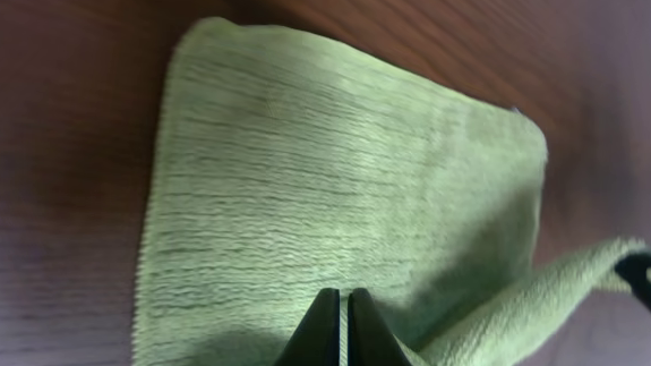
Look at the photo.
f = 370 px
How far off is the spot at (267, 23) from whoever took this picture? The camera is separated from the spot at (267, 23) by 0.163 meters.
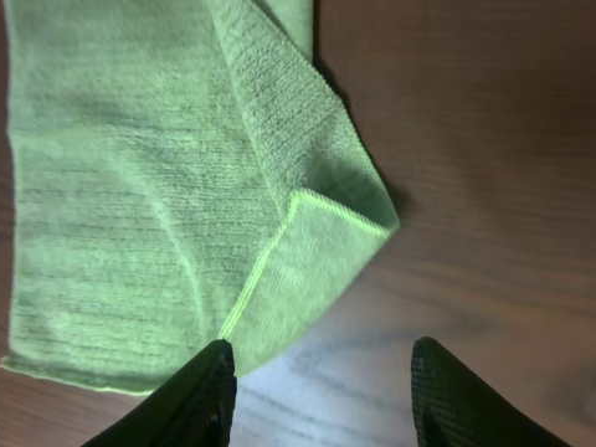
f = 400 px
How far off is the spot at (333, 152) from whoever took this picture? The camera is separated from the spot at (333, 152) by 0.227 meters.
